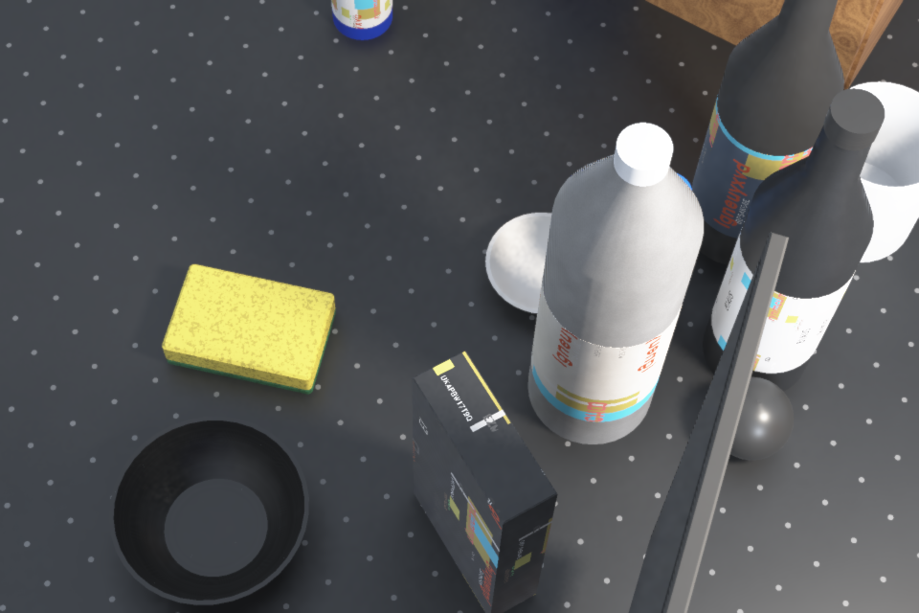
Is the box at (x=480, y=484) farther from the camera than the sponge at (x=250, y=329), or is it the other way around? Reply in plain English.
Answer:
the sponge
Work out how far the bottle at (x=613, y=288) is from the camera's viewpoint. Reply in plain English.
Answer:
Approximately 89.8 centimetres.
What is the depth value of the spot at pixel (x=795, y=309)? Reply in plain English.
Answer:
Somewhere near 100.1 centimetres.
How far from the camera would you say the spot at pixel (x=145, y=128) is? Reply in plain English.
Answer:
Looks like 121.3 centimetres.
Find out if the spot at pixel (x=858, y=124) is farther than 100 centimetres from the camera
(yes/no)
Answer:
No.
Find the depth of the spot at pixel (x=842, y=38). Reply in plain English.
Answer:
Estimated at 118.5 centimetres.
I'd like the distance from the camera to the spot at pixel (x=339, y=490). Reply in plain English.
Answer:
About 108.2 centimetres from the camera.
